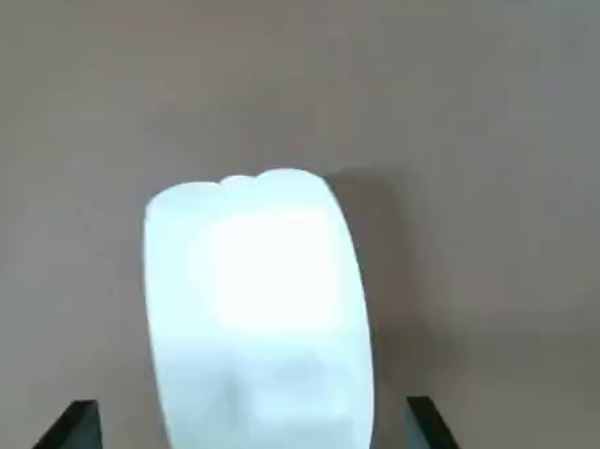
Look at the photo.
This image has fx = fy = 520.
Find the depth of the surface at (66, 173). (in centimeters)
32.2 cm.
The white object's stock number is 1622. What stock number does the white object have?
1622
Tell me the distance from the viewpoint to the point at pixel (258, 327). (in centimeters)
26.2 cm.
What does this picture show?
A glaring white, rounded object sits on a plain greyish-brown surface, with two dark gripper tips poking in at the bottom edge.
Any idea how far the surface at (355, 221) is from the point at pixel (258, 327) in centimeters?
7.3 cm.
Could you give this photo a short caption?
A bright white object with a wavy top edge against a plain greyish-brown surface.
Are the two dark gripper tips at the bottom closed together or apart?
Apart
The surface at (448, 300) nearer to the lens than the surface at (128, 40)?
Yes.
